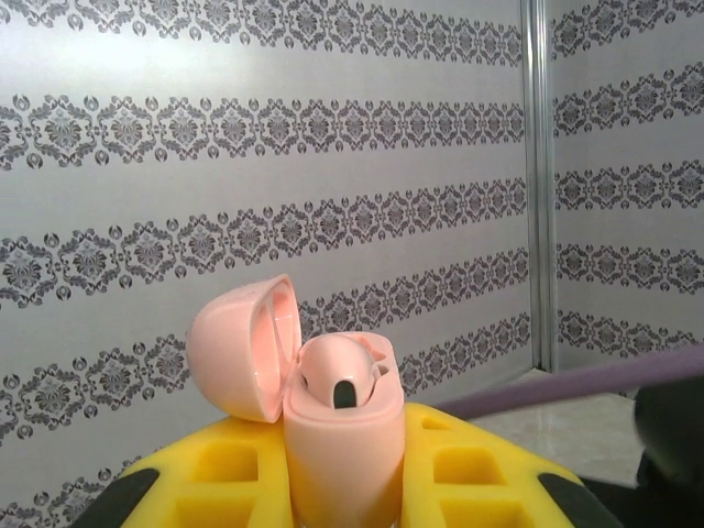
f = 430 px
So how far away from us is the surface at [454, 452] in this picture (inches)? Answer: about 2.7 inches
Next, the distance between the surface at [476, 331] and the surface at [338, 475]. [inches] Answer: about 30.5 inches
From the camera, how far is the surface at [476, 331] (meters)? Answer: about 0.796 meters
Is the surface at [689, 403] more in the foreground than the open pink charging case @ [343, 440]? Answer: no
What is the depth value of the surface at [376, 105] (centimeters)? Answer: about 63.8 centimeters
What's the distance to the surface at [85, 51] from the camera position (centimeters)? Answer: about 44.2 centimeters
